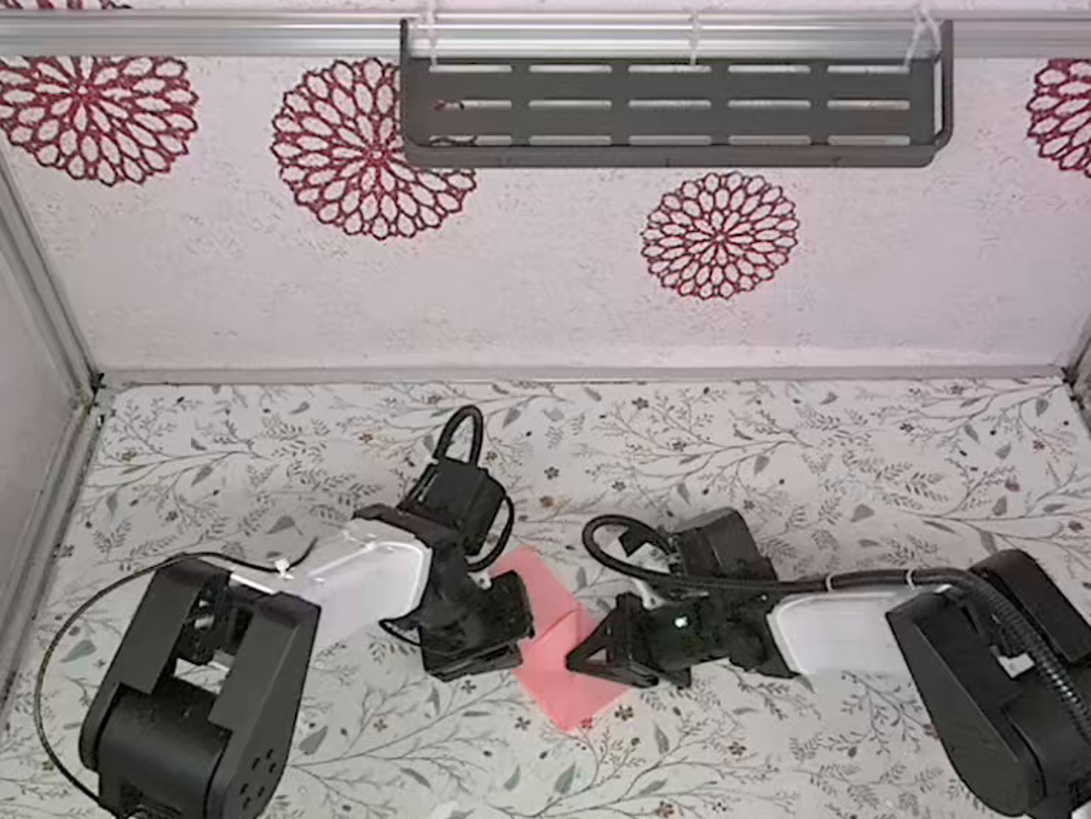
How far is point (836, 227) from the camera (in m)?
1.140
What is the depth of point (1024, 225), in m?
1.139
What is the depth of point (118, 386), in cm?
124.1
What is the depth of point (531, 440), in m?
1.188
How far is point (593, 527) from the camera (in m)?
0.915
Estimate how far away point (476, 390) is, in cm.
122.0
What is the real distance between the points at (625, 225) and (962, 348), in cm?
44.8
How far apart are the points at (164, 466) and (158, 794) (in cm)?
66.8
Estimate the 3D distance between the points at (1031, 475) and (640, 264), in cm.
48.7
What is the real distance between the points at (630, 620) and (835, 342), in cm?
52.6
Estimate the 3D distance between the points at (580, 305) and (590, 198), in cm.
14.3
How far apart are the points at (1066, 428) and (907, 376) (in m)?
0.180
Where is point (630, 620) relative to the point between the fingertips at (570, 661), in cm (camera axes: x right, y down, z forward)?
4.9, -5.0, -8.3
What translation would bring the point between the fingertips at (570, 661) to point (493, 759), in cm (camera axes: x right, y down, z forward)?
-7.0, 7.7, -6.0
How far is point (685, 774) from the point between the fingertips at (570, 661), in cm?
14.9
